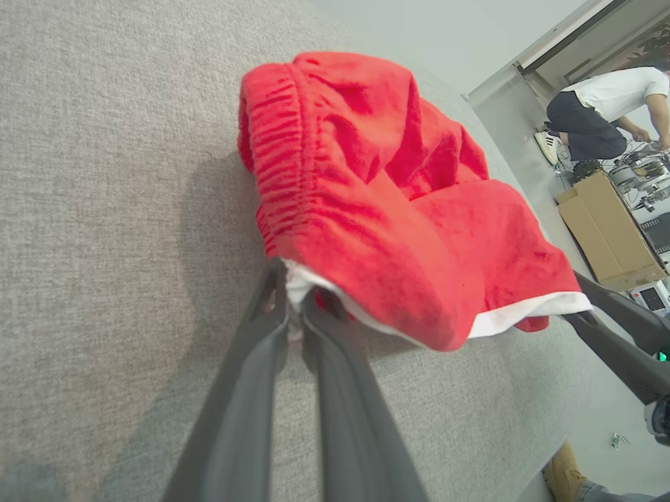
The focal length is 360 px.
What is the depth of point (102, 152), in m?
0.14
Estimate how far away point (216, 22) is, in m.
0.22
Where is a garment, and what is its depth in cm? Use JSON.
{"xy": [616, 92], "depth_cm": 230.3}
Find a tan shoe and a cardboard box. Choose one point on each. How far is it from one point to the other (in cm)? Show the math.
Tan shoe: at (564, 479), depth ≈ 79.4 cm
Cardboard box: at (625, 263), depth ≈ 184.1 cm
Gap in the image plane ≈ 126.2 cm
Depth gap = 184.1 − 79.4 = 104.7 cm
Distance = √(gap in the image plane² + depth gap²) = √(126.2² + 104.7²) = 164.0 cm
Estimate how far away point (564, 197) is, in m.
2.12
